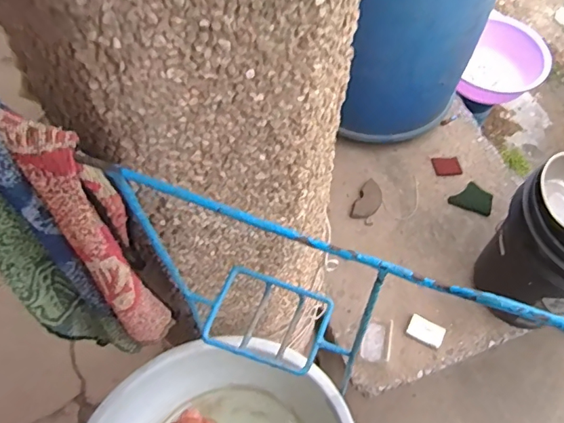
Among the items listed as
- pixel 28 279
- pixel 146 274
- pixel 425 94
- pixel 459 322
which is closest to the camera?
pixel 28 279

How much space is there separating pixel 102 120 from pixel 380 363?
0.88 meters

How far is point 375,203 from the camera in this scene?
132.2 centimetres

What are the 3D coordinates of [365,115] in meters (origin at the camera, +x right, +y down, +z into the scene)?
(0.222, -0.250, 1.245)

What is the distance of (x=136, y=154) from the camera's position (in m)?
0.43

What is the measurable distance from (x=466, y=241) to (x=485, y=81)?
0.70m

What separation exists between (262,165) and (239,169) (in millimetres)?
23

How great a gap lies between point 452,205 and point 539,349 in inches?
23.25

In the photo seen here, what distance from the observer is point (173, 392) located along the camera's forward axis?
720 millimetres

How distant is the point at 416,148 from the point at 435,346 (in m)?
0.61

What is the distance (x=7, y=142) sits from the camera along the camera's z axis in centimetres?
35.8

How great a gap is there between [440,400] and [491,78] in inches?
43.11

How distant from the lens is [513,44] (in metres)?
1.54

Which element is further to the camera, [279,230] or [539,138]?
[539,138]

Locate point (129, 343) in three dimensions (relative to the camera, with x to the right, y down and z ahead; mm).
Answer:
(-183, 164, 634)

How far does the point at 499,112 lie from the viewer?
1929mm

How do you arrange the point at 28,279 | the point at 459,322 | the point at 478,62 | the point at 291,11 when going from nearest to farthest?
the point at 291,11 → the point at 28,279 → the point at 459,322 → the point at 478,62

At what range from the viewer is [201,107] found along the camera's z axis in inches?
16.03

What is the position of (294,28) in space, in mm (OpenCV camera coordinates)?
(11, -137, 369)

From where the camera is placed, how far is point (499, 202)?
1.32 metres

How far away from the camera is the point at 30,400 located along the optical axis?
4.121ft

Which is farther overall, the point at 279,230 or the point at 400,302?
the point at 400,302

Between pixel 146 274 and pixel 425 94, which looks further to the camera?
pixel 425 94
